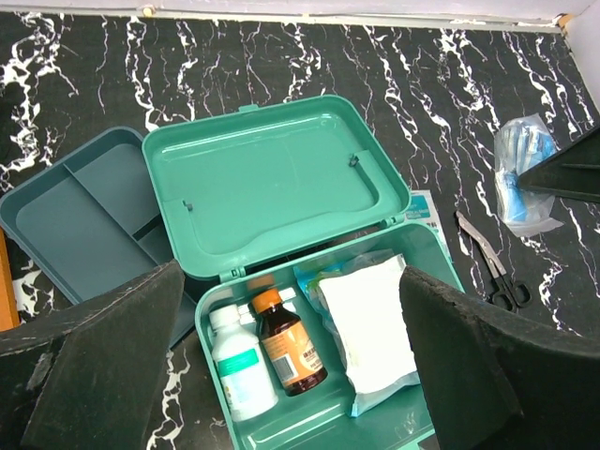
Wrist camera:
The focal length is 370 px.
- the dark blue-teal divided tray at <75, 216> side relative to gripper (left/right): left
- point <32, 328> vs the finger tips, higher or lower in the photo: lower
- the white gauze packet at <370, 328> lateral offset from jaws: 75 mm right
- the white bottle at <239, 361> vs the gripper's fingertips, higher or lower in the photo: lower
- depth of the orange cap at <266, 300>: 359 mm
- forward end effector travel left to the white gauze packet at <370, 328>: 71 mm
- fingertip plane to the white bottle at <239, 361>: 37 mm
